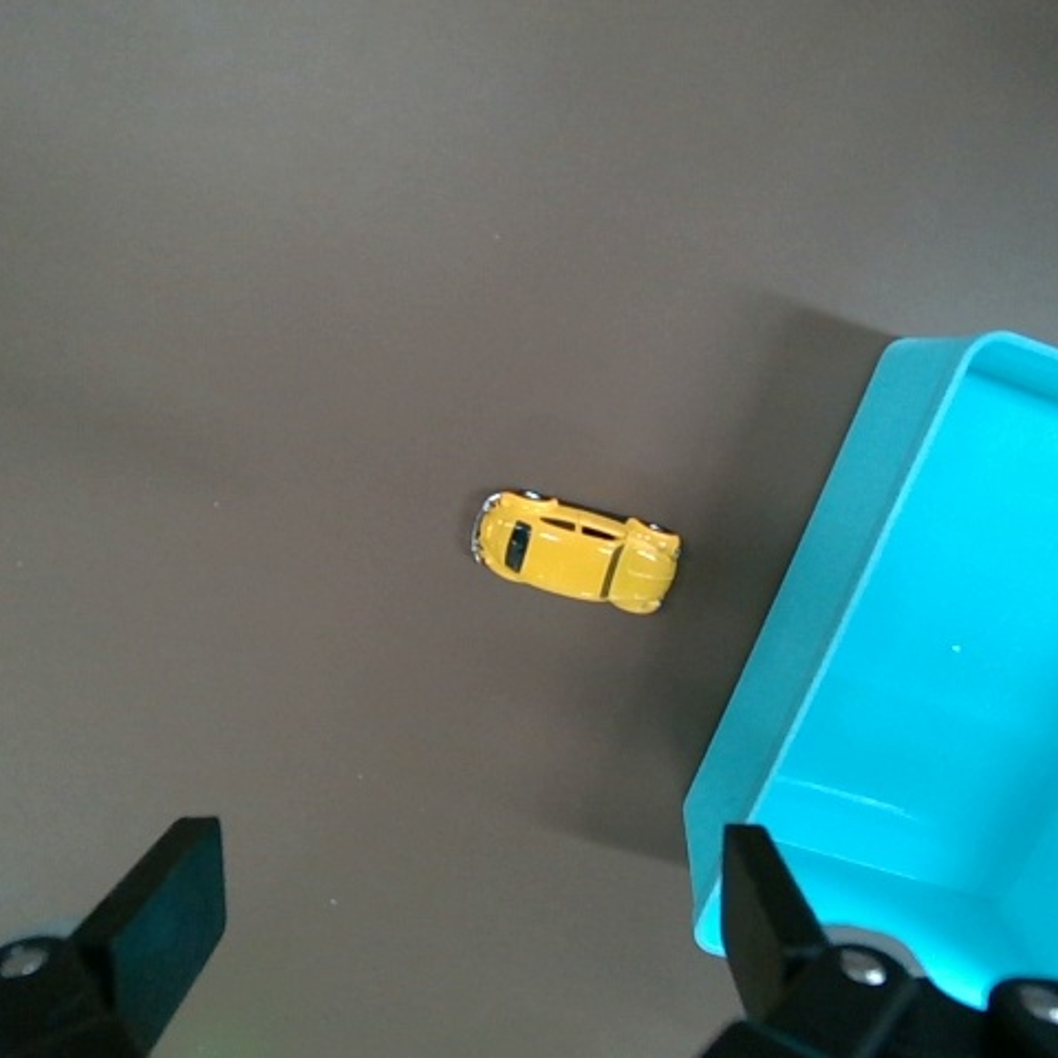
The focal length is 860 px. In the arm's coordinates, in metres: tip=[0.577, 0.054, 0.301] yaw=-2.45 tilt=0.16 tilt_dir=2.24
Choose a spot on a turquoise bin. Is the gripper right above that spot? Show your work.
Turquoise bin: at (979, 726)
Where the gripper would land: (511, 495)
Error right in the picture ≈ 0.270 m
Error up in the picture ≈ -0.146 m
Picture right, in the arm's axes = (cos(yaw), sin(yaw)) = (cos(-2.45), sin(-2.45)) = (-0.770, -0.638)
Picture up, in the arm's axes = (-sin(yaw), cos(yaw)) = (0.638, -0.770)
Move = error right × picture right + error up × picture up = 0.270 × (-0.770, -0.638) + (-0.146) × (0.638, -0.770) = (-0.301, -0.060) m
Target = tip + move = (0.577, 0.054) + (-0.301, -0.060) = (0.276, -0.006) m
Length of the move = √((-0.301)² + (-0.060)²) = 0.307 m
Lined up (within 0.02 m)? 0.307 ≥ 0.02, so no
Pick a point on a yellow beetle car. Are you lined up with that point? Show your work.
Yellow beetle car: at (538, 541)
Where the gripper would land: (511, 495)
Error right in the picture ≈ 0.014 m
Error up in the picture ≈ -0.021 m
Picture right, in the arm's axes = (cos(yaw), sin(yaw)) = (cos(-2.45), sin(-2.45)) = (-0.770, -0.638)
Picture up, in the arm's axes = (-sin(yaw), cos(yaw)) = (0.638, -0.770)
Move = error right × picture right + error up × picture up = 0.014 × (-0.770, -0.638) + (-0.021) × (0.638, -0.770) = (-0.024, 0.007) m
Target = tip + move = (0.577, 0.054) + (-0.024, 0.007) = (0.553, 0.061) m
Length of the move = √((-0.024)² + 0.007²) = 0.025 m
Lined up (within 0.02 m)? 0.025 ≥ 0.02, so no
